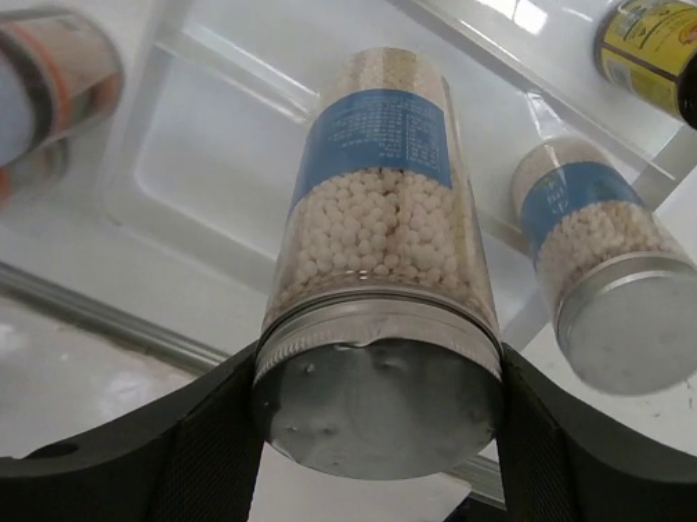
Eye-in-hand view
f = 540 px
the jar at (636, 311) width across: 5.6cm
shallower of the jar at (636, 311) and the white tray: the jar
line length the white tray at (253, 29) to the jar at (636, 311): 23.5cm
